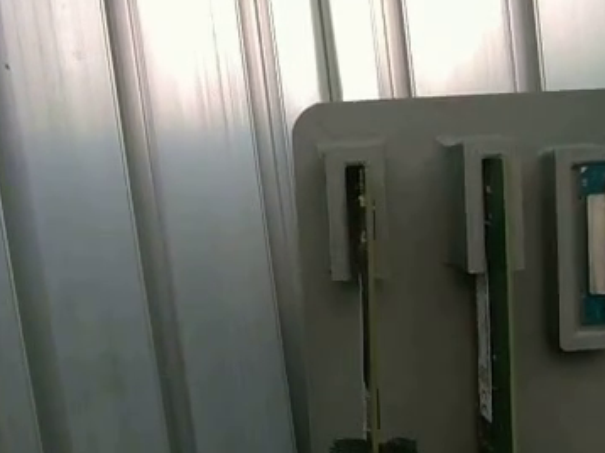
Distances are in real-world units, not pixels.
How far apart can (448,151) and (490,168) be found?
0.062 feet

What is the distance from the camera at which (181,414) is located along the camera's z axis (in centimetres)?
20.9

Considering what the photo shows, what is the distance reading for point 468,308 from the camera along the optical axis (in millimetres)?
193

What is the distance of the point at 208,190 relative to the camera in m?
0.206

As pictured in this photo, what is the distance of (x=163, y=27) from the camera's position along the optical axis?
8.05 inches

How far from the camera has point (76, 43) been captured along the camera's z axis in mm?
206

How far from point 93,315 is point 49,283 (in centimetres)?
1.7

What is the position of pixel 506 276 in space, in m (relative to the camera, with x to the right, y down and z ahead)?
(0.052, 0.013, 0.166)

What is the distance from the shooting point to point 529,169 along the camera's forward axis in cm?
18.9

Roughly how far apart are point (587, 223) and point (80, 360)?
15.7cm

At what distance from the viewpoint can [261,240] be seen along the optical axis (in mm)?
206

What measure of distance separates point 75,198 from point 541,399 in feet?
0.506

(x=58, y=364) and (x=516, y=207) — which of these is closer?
(x=516, y=207)

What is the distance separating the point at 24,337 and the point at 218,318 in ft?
0.200

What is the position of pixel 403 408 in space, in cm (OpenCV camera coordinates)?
(3.0, 5.4, 19.6)

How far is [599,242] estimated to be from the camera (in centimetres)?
17.9

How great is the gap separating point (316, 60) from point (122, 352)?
10.8 centimetres

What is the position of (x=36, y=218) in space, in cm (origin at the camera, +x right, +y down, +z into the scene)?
(-8.1, -0.2, 20.9)

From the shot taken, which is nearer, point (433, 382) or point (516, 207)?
point (516, 207)

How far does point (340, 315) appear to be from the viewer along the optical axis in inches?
7.71

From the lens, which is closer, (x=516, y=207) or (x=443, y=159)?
(x=516, y=207)
